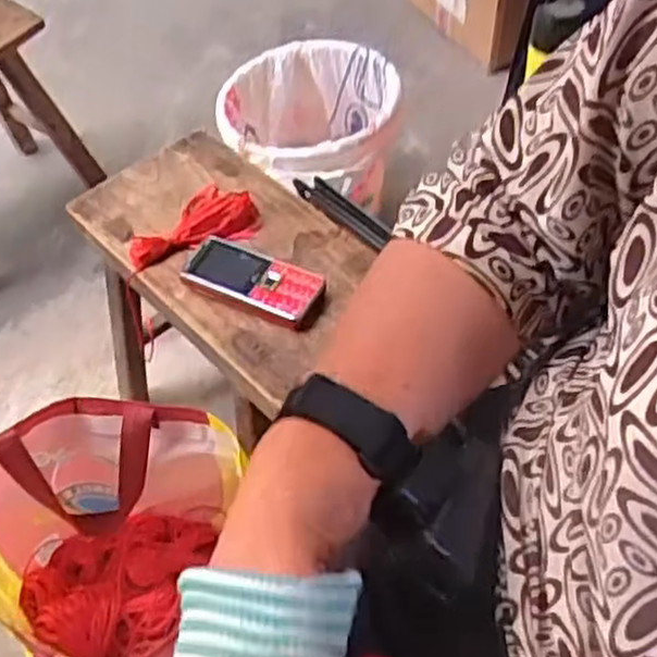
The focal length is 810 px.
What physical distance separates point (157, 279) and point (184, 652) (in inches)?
19.69

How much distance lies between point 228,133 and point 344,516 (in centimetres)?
75.2

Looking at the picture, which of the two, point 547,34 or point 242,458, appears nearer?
point 242,458

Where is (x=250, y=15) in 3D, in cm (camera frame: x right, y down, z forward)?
(-12.6, -49.4, 131.5)

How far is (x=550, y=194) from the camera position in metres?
0.352

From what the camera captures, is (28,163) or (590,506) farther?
(28,163)

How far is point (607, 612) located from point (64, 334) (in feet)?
3.029

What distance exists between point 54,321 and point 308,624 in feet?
3.004

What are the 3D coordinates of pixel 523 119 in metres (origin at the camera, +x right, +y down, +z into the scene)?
(0.088, -0.095, 0.386)

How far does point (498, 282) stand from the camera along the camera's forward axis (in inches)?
14.98

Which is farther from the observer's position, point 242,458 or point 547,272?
point 242,458

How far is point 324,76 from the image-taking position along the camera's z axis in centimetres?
104.8

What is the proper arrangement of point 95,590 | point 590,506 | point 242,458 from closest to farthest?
1. point 590,506
2. point 242,458
3. point 95,590

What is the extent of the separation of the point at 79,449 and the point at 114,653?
0.226 meters

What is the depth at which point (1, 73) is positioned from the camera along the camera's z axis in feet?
3.575

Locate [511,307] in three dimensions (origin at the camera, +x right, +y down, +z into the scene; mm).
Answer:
(84, -9, 385)

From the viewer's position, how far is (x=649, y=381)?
264 millimetres

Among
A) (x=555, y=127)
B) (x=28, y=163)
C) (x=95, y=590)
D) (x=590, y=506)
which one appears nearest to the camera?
(x=590, y=506)

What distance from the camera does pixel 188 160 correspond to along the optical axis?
0.826m

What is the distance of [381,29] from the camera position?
1.337 m

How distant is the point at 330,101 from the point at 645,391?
2.878ft

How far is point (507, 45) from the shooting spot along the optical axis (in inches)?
51.10

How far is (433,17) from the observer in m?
1.324
